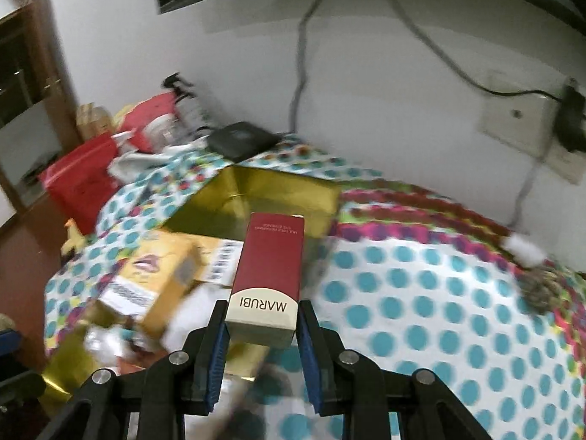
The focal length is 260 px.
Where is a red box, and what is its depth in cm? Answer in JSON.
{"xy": [264, 297], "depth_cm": 10.4}
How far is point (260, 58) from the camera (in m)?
0.371
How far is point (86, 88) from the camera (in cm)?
104.3
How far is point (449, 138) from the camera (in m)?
0.256
